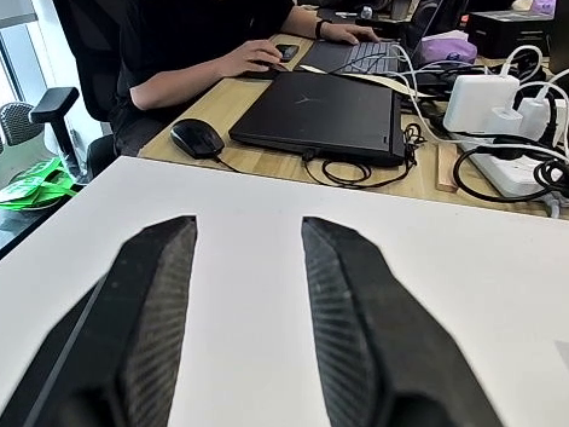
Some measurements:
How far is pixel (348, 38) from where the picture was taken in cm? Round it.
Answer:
approx. 110 centimeters
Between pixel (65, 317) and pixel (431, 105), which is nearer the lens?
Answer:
pixel (65, 317)
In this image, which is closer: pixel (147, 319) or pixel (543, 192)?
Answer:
pixel (147, 319)
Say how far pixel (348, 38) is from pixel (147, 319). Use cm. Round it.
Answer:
approx. 119 centimeters
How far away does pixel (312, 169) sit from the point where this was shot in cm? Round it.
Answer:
approx. 53 centimeters
